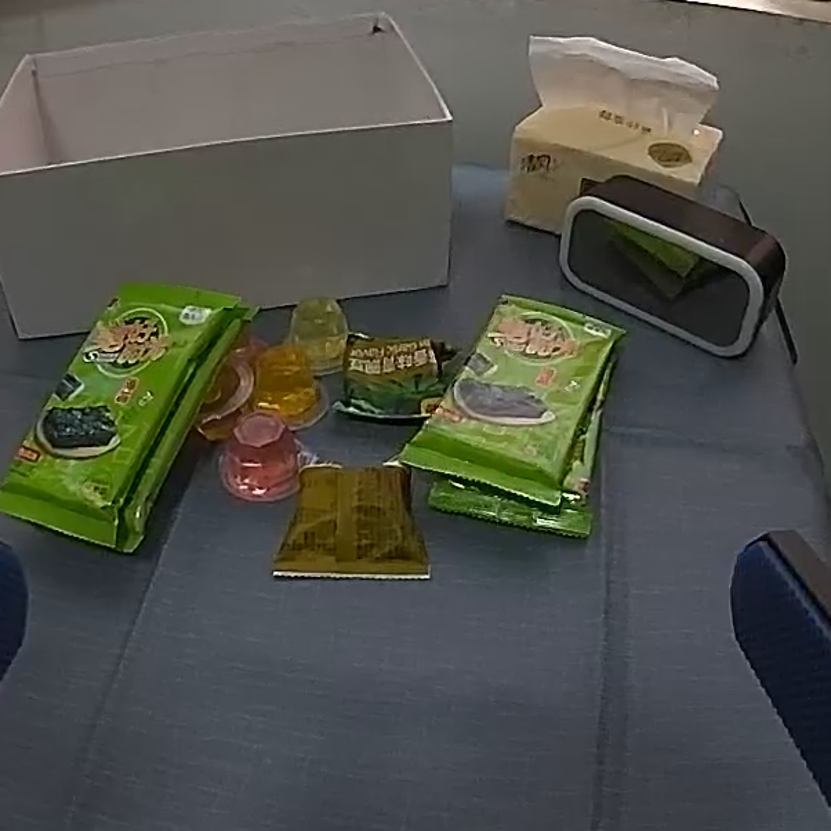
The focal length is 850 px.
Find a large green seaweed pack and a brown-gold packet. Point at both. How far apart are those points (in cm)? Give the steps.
Large green seaweed pack: at (118, 412), depth ≈ 40.2 cm
Brown-gold packet: at (359, 515), depth ≈ 38.9 cm
Gap across the image ≈ 12.7 cm
Depth gap = 40.2 - 38.9 = 1.3 cm
Distance = sqrt(gap across the image^2 + depth gap^2) = sqrt(12.7^2 + 1.3^2) = 12.8 cm
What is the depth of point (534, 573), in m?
0.379
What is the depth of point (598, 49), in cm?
53.8
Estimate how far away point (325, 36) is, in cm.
64.5
